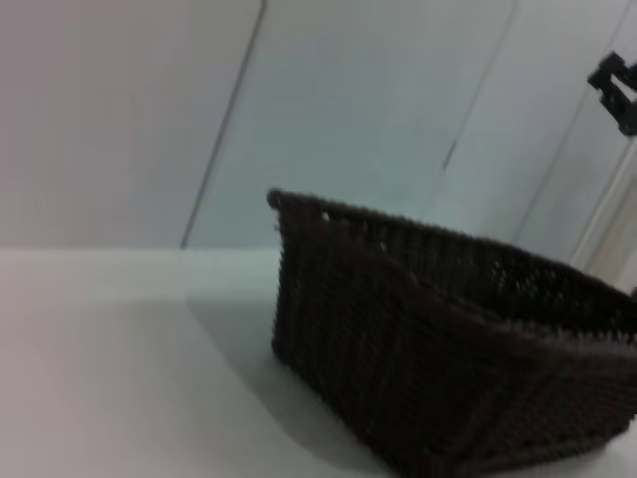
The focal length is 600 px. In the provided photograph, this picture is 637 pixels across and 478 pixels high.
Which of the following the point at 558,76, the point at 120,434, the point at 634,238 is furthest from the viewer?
the point at 634,238

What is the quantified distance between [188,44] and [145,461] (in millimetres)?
296

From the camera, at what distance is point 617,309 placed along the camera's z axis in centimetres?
48.0

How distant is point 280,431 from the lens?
33.0 centimetres

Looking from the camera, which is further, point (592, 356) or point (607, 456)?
point (607, 456)

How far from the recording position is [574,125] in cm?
105.9

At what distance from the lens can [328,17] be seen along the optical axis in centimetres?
52.6

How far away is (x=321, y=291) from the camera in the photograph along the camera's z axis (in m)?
0.349

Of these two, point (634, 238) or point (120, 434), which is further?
point (634, 238)

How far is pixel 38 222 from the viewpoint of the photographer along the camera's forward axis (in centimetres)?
42.2

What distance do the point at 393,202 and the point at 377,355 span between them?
438 millimetres

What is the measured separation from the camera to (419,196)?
0.778 meters

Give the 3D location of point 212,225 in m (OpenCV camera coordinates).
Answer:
(-0.089, -0.014, 0.540)

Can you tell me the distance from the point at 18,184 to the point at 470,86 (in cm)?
54.3

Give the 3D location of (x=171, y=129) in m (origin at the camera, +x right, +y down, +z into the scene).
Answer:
(-0.107, -0.086, 0.466)

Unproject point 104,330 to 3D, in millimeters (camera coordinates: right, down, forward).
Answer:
(-124, 53, 363)

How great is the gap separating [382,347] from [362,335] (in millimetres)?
15

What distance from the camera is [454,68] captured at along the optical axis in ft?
2.310

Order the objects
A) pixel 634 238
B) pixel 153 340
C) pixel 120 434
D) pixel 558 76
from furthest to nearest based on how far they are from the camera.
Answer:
1. pixel 634 238
2. pixel 558 76
3. pixel 153 340
4. pixel 120 434

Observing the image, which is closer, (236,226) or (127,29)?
(127,29)

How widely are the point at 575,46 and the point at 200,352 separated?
804 millimetres

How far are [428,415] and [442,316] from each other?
6.5cm

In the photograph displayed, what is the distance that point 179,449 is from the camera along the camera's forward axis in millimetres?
286
